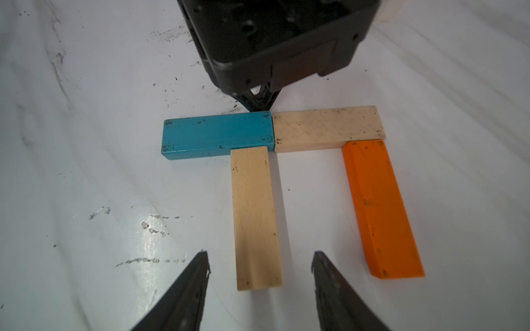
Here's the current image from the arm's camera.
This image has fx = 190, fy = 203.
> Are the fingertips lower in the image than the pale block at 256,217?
yes
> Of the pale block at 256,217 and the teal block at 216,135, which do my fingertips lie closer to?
the pale block
